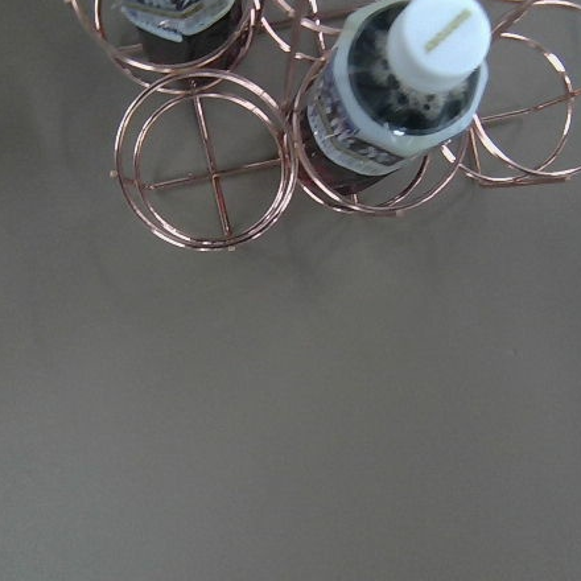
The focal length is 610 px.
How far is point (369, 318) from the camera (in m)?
0.44
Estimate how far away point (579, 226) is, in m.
0.45
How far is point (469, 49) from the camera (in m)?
0.22
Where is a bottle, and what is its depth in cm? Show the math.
Position in the image: (398, 91)
Opposite edges: (355, 13), (432, 147)
Apparent span = sqrt((432 - 355)^2 + (147 - 13)^2) = 155 px
Real span ≈ 6.4 cm
Distance from the camera = focal length * real span / apparent span = 610 * 6.4 / 155 = 25.2 cm
